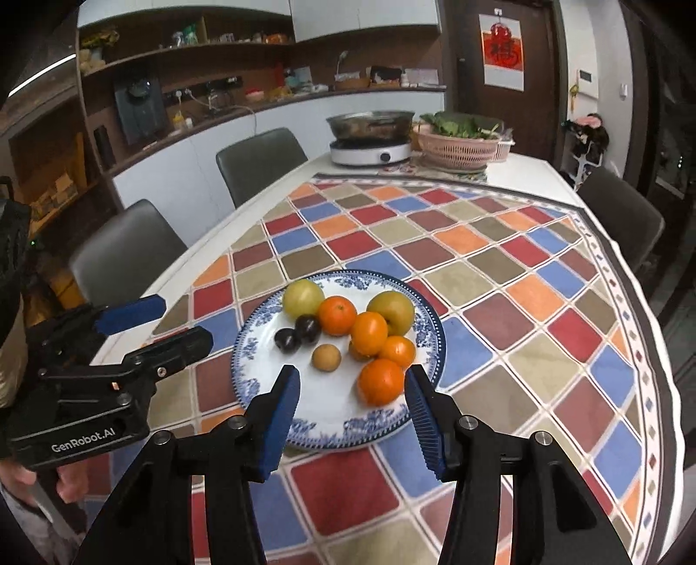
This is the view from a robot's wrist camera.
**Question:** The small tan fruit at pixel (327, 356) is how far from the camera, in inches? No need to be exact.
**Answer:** about 9 in

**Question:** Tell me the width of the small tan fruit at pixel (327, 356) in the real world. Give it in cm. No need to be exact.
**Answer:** about 3 cm

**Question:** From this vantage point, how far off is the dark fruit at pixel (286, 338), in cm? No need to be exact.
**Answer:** about 26 cm

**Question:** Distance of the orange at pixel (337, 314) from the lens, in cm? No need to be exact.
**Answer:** about 26 cm

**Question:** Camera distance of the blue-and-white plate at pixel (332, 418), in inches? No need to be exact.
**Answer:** about 8 in

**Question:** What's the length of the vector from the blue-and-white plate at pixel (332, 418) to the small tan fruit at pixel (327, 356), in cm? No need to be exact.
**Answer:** about 6 cm

